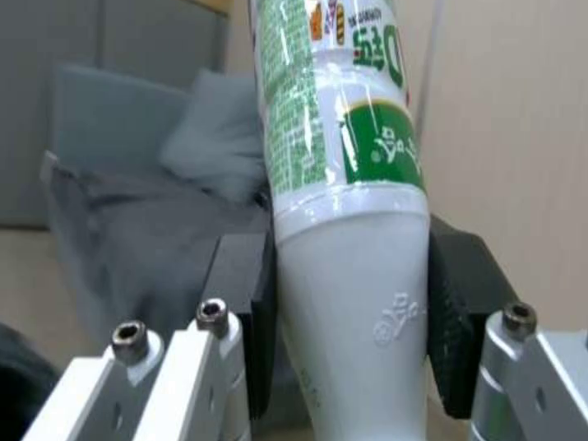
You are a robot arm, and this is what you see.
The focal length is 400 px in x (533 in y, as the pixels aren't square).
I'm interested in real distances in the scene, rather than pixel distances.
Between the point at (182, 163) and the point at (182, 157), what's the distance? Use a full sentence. In the real scene, the point at (182, 163) and the point at (182, 157) are separated by 2.1 centimetres, point to point.
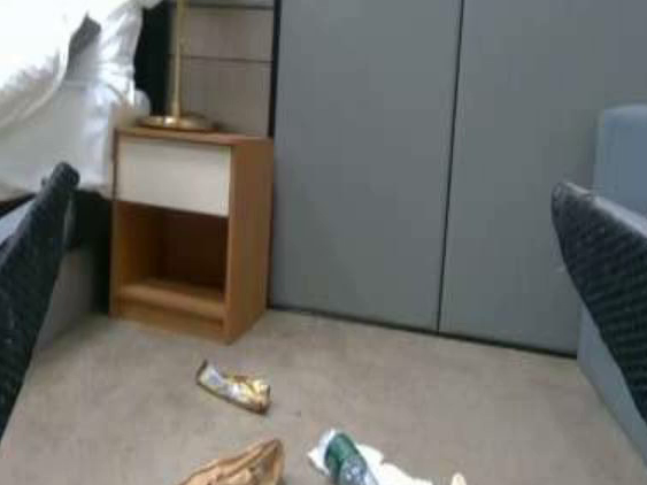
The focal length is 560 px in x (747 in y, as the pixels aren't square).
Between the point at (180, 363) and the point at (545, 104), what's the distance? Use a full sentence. In the real scene, the point at (180, 363) and the point at (545, 104) are separated by 113.0 centimetres, point to point.
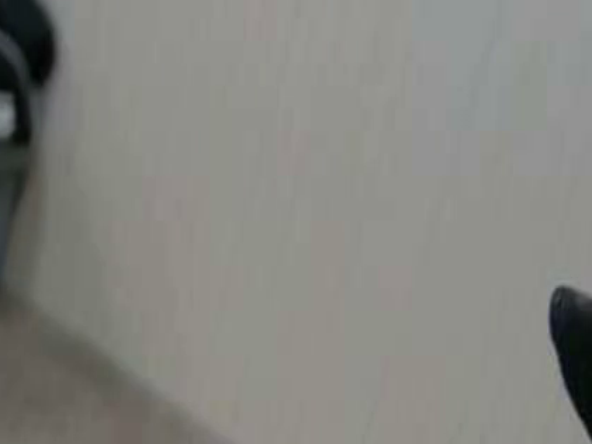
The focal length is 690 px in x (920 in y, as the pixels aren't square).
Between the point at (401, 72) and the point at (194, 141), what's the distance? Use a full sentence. In the real scene, the point at (401, 72) and the point at (194, 141) are separated by 30.0 centimetres, point to point.
